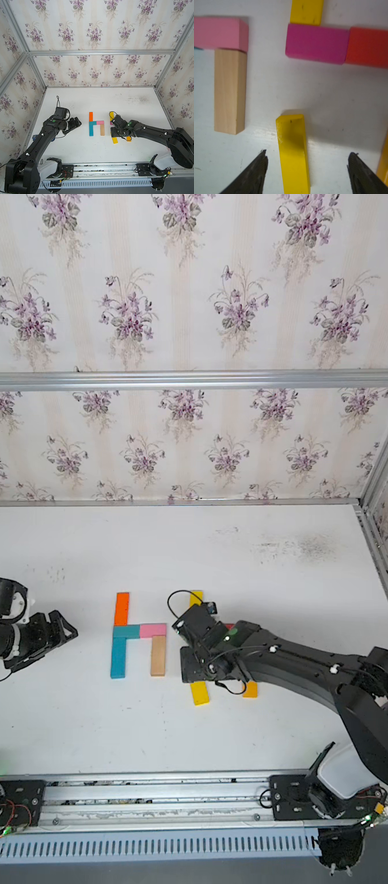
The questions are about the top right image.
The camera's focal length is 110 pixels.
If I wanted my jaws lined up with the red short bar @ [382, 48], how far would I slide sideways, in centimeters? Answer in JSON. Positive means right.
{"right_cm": 6.6}
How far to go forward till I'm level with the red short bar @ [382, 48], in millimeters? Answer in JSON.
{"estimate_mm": 46}
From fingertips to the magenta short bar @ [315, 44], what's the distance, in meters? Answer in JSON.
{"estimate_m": 0.100}
